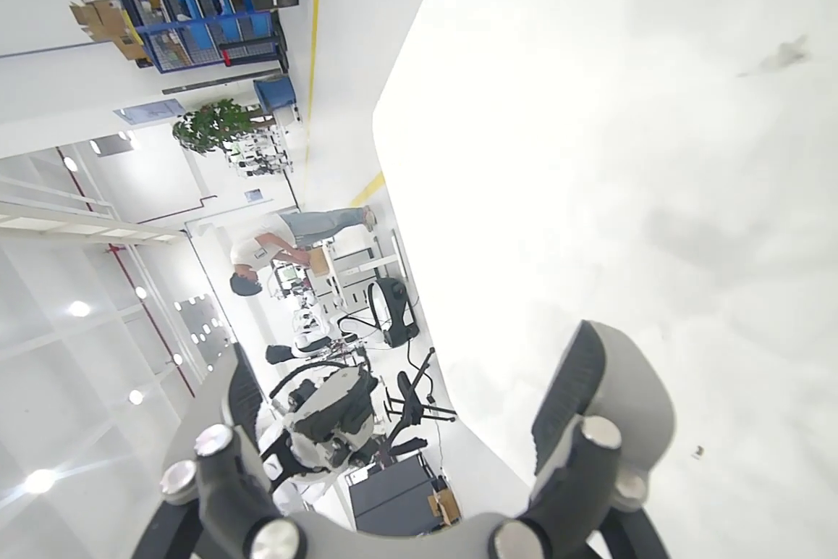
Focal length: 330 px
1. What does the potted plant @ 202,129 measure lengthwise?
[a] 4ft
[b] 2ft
[a]
